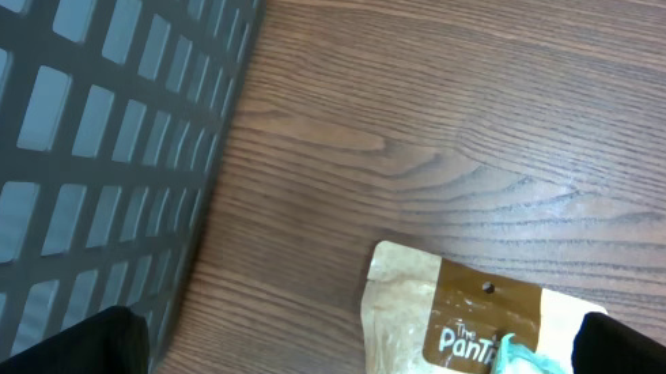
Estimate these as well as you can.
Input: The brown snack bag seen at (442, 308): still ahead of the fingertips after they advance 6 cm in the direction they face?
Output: yes
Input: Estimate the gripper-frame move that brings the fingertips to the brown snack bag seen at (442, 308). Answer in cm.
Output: 5.4 cm to the right, 11.9 cm down, 13.8 cm forward.
